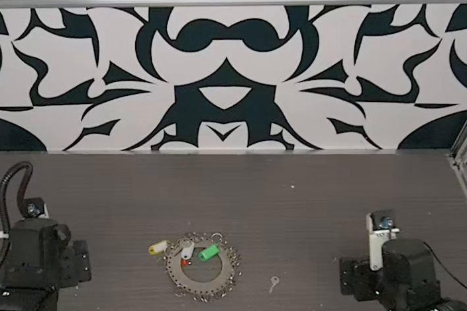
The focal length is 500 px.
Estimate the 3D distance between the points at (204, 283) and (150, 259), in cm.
13.0
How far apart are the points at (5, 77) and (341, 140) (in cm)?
80.2
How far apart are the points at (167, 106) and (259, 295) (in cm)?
49.1
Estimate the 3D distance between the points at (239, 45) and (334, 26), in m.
0.196
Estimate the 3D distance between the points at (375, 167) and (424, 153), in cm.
12.3
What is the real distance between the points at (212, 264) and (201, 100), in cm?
38.4
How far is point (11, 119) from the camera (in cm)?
119.8
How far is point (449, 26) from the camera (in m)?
1.024
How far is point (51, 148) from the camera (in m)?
1.261
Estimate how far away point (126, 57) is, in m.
1.071
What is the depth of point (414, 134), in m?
1.244
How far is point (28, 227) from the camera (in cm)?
65.6
